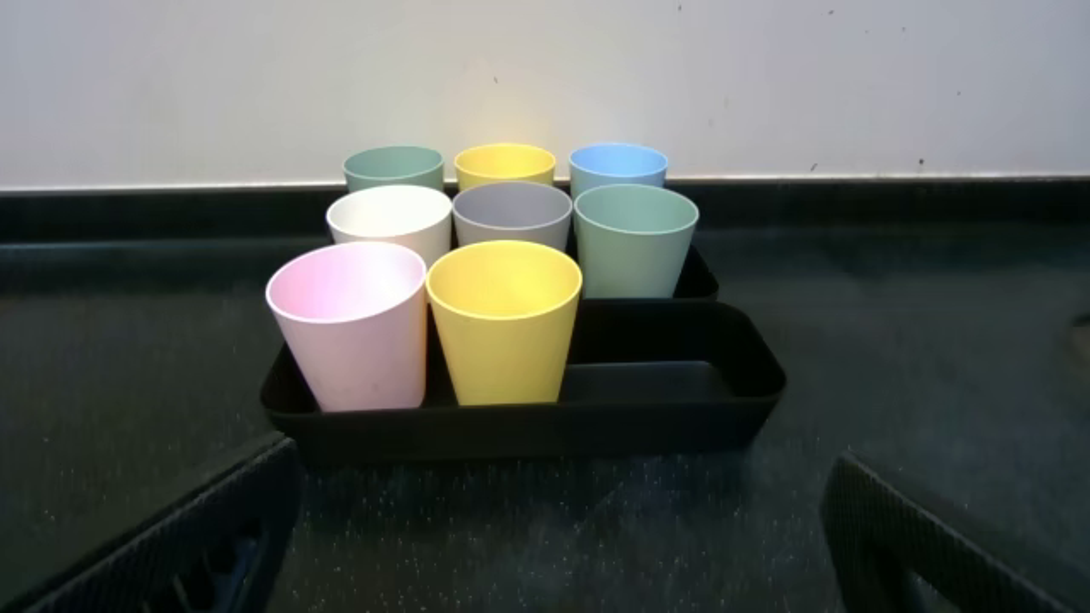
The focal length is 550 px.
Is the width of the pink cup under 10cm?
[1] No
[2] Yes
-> 2
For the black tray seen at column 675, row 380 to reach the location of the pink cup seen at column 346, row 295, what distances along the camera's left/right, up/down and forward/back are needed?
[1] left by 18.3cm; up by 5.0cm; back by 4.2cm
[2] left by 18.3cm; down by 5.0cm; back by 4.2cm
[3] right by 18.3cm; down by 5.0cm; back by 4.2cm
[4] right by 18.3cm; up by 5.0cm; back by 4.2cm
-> 1
